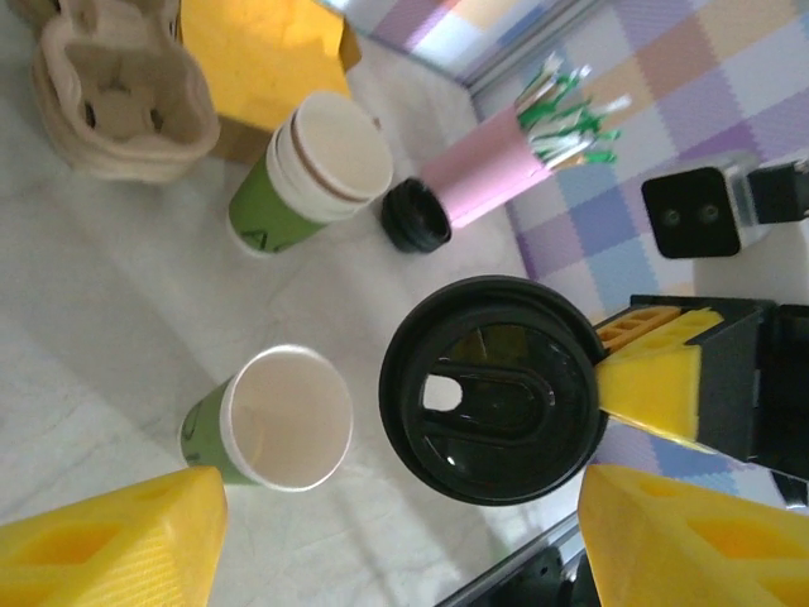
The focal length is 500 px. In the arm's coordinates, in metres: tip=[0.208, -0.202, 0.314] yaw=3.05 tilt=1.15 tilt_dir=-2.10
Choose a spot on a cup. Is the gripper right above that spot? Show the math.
Cup: pixel (273, 426)
Spot straight below the gripper: (36, 557)
Error right in the image ≈ 0.120 m
Error up in the image ≈ 0.091 m
Image right, in the arm's axes = (cos(yaw), sin(yaw)) = (cos(3.05), sin(3.05)) = (-0.996, 0.091)
Image up, in the arm's axes = (-sin(yaw), cos(yaw)) = (-0.091, -0.996)
Move = error right × image right + error up × image up = 0.120 × (-0.996, 0.091) + 0.091 × (-0.091, -0.996) = (-0.128, -0.080) m
Target = tip + move = (0.208, -0.202) + (-0.128, -0.080) = (0.080, -0.282) m
Distance to move = √((-0.128)² + (-0.080)²) = 0.151 m
Lined up (within 0.02 m)? 0.151 ≥ 0.02, so no
